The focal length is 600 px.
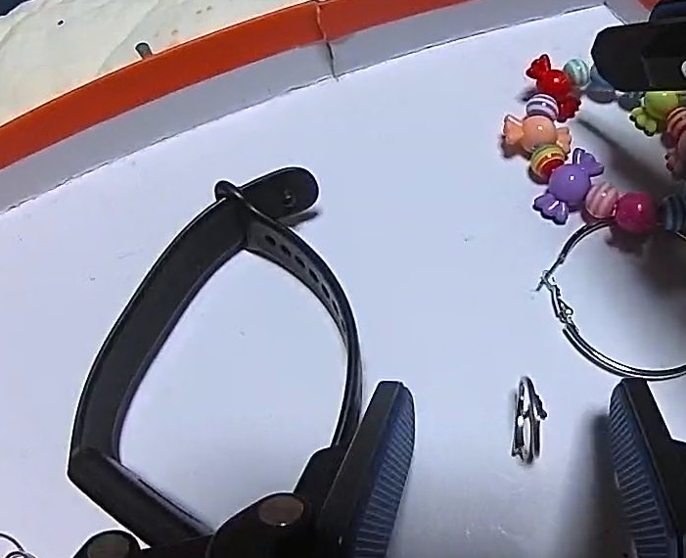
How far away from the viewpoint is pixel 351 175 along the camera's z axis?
0.565 ft

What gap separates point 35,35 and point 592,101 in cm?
24.7

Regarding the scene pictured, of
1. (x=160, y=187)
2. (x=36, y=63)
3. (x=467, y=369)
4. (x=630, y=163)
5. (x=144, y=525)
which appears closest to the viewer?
(x=144, y=525)

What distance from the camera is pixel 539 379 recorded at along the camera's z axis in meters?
0.14

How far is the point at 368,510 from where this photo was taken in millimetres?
87

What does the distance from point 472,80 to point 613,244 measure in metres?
0.07

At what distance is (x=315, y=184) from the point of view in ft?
0.51

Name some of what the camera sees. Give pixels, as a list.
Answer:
- black watch band (215, 332)
- small silver ring (526, 418)
- bracelet (587, 164)
- large hoop earring (642, 301)

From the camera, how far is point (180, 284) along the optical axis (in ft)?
0.50

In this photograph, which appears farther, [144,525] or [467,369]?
[467,369]

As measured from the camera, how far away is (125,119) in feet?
0.59

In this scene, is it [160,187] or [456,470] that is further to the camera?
[160,187]

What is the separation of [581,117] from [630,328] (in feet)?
0.24

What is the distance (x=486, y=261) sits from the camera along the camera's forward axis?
15.3 cm

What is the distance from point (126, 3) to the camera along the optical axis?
0.24 metres

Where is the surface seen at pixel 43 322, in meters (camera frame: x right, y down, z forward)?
(-0.091, 0.014, 0.165)

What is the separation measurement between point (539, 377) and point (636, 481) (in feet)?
0.16

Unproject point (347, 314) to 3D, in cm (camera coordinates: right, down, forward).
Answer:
(0.1, 0.8, 14.4)
